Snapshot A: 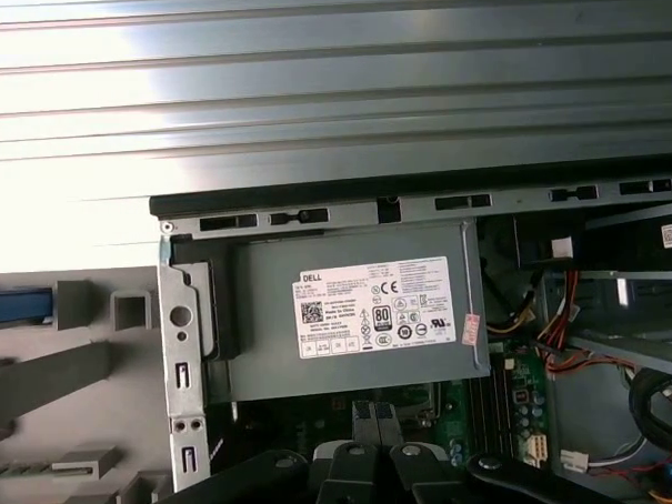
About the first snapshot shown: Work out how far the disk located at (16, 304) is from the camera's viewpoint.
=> Around 29.5cm.
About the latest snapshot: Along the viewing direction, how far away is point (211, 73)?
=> Around 38.1cm.
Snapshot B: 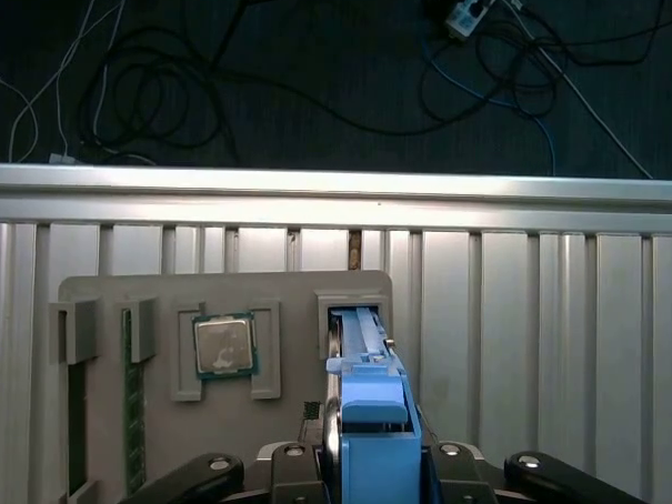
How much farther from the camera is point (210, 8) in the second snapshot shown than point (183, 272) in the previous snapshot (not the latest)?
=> 92.8cm.
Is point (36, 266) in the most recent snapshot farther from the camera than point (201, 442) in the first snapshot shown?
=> Yes.
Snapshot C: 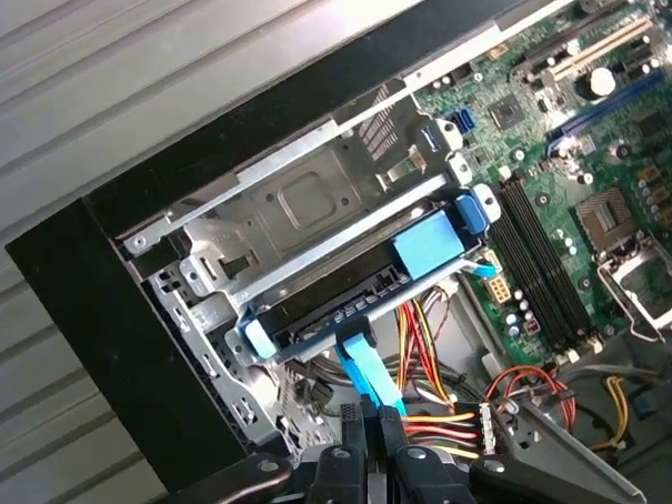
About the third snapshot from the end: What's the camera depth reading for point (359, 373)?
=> Around 21.5cm.
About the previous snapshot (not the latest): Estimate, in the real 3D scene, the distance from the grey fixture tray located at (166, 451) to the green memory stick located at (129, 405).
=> Around 3.9cm.
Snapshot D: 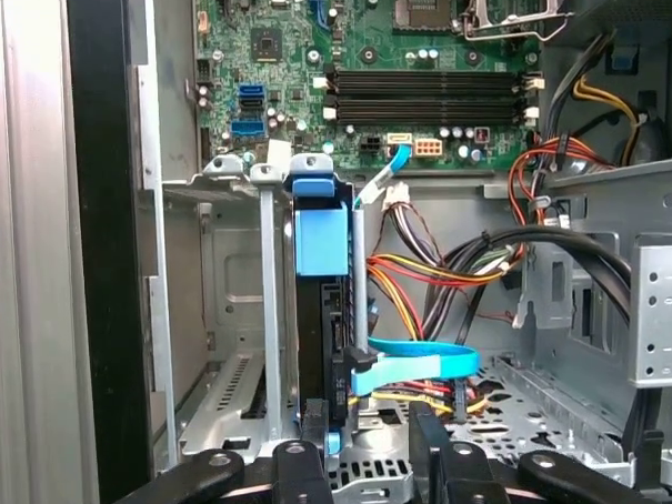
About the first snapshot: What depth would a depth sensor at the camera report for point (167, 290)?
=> Around 20.1cm.
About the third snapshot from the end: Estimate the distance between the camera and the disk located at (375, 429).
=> Around 11.4cm.
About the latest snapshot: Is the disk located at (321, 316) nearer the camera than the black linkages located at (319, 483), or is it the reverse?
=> The black linkages.
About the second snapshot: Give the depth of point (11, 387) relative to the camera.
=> Around 27.3cm.
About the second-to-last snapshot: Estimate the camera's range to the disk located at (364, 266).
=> Around 19.6cm.
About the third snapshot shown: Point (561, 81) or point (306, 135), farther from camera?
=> Point (561, 81).
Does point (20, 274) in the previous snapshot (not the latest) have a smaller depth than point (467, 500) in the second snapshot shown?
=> No.
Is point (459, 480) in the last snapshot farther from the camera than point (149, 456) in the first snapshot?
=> No.
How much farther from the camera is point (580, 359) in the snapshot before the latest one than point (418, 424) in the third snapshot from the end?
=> 24.2cm.
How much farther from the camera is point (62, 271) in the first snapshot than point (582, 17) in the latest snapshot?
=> 8.2cm.
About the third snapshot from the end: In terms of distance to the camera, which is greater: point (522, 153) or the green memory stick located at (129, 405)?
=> Point (522, 153).
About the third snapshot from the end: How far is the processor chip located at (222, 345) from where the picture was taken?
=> Around 26.0cm.
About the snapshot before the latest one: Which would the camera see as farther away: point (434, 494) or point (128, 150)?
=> Point (128, 150).
